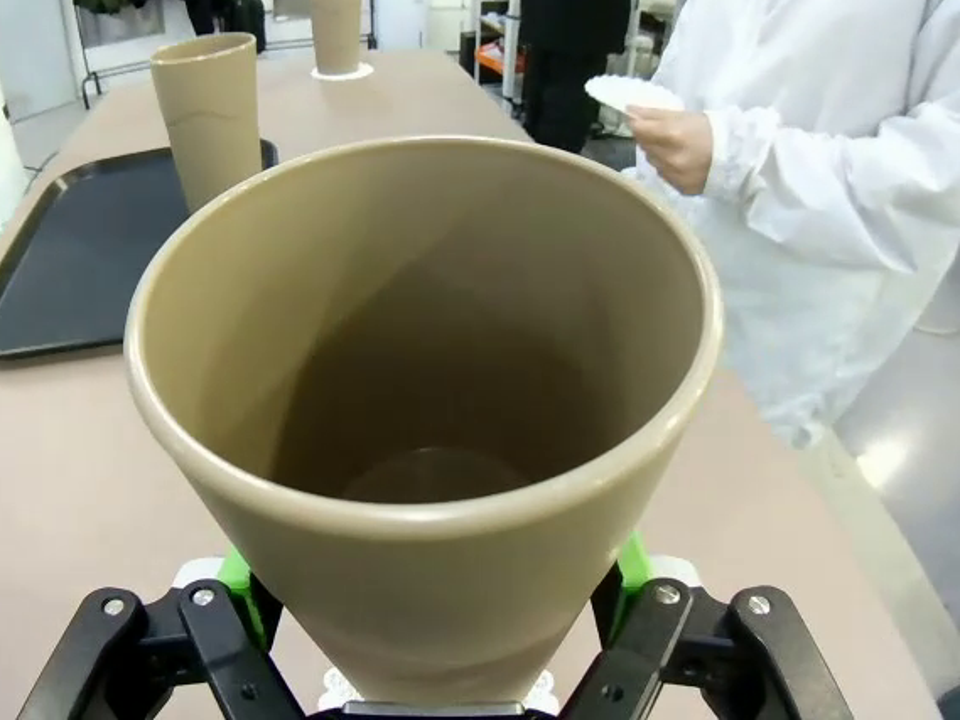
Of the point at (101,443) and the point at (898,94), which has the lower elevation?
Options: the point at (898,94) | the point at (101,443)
the point at (101,443)

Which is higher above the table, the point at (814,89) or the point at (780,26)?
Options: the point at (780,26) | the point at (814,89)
the point at (780,26)

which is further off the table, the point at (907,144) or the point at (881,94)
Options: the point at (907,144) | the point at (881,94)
the point at (881,94)

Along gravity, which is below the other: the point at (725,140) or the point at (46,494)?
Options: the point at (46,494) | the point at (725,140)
the point at (46,494)

